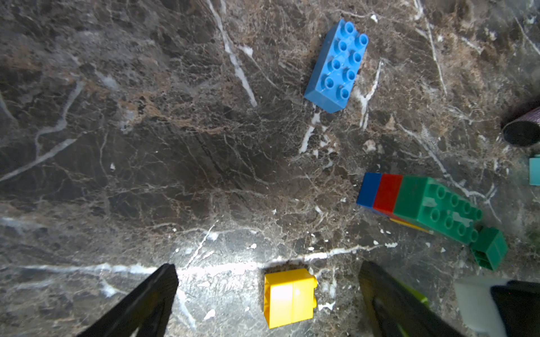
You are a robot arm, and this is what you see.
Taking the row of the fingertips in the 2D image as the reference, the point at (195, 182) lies above it.
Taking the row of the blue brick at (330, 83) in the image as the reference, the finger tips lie below it.
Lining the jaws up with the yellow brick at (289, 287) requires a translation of 0.019 meters to the right and 0.061 meters down.
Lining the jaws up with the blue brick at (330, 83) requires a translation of 0.053 meters to the right and 0.073 meters up.
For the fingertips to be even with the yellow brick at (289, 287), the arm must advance 0.030 meters.
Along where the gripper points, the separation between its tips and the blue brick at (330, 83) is 0.101 meters.
